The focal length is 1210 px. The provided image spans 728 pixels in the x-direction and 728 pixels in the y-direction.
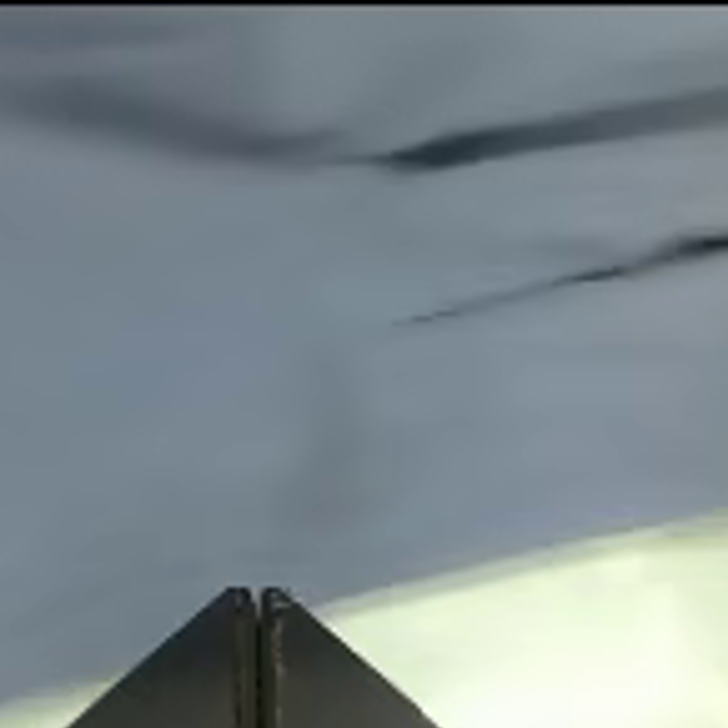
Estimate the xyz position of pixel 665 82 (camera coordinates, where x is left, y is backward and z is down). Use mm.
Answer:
(-78, -326, -73)

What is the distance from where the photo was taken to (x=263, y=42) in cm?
26.9

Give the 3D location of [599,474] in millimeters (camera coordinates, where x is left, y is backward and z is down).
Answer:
(-66, -345, 31)

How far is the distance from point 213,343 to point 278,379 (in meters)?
0.019

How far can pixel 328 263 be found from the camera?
0.948 ft

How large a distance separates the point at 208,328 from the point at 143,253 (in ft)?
0.078

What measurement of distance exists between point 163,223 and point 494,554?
0.132 meters

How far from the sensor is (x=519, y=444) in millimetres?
329

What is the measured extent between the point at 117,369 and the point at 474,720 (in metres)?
0.147

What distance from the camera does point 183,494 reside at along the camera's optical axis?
280 millimetres

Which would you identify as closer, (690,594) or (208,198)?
(208,198)

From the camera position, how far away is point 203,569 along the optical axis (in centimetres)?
28.6

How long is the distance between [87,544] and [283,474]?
5.1cm

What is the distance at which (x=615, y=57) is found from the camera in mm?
317

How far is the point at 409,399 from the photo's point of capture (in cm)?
30.8

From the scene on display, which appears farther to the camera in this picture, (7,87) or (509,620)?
(509,620)

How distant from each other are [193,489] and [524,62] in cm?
13.2

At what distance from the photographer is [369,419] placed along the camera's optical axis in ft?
0.994

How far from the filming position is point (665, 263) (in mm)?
342

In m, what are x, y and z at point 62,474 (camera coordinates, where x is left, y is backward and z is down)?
(0.067, -0.264, 0.025)

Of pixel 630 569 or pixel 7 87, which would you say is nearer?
pixel 7 87
